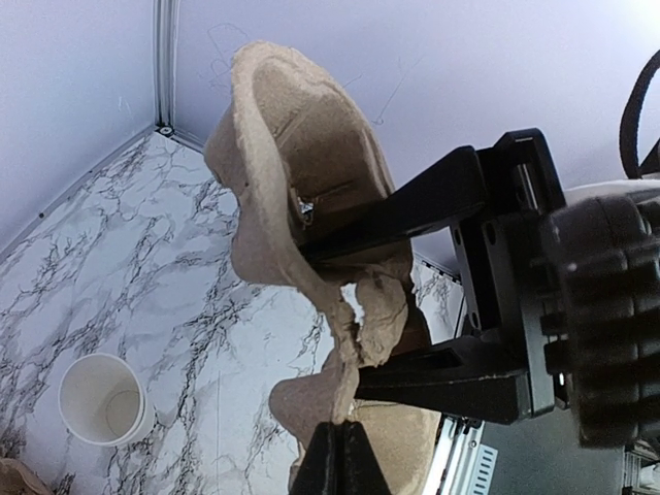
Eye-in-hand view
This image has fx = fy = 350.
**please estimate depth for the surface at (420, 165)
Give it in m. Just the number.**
0.553

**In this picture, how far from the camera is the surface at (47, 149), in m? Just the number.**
0.431

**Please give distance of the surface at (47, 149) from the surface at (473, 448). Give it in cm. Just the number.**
83.5

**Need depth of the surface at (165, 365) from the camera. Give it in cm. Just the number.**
39.8

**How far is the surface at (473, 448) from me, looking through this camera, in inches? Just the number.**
17.2

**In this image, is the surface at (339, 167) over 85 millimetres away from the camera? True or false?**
true

